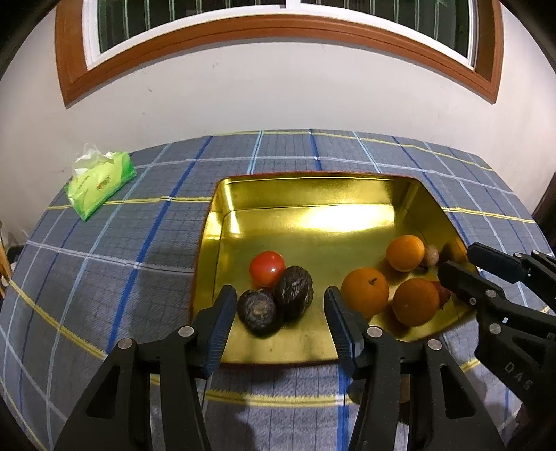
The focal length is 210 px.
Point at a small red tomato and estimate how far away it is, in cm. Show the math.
Position in the image: (267, 268)
Edge pixels: (263, 251), (271, 287)
Size in pixels = sqrt((271 - 263)^2 + (287 - 251)^2) = 37 px
Actual size: about 3.0 cm
Depth = focal length * actual size / size in pixels = 210 * 3.0 / 37 = 17.0 cm
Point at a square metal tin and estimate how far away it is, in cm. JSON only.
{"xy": [313, 208], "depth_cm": 24.5}
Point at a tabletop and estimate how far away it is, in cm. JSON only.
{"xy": [122, 243], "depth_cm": 21.7}
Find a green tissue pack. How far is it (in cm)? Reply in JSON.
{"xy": [99, 187], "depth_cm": 25.4}
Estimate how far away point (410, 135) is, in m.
0.53
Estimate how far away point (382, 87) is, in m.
0.43
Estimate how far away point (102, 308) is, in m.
0.16
